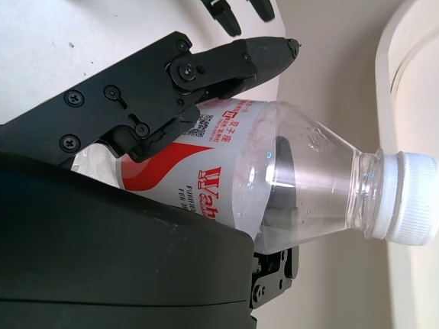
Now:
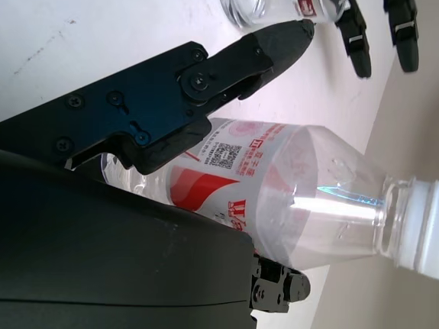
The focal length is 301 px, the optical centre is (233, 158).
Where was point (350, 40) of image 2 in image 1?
[212, 3]
